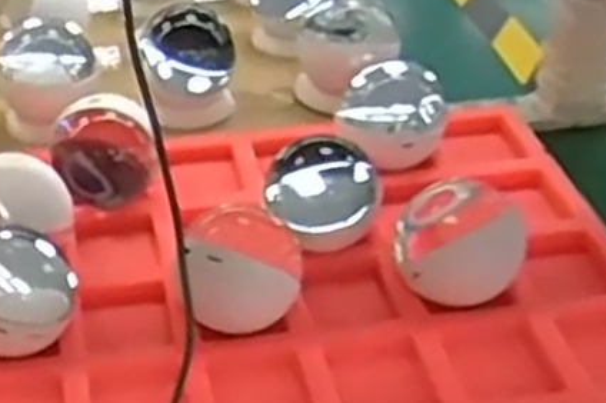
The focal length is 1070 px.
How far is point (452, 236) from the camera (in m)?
0.62
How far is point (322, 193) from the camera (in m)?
0.67
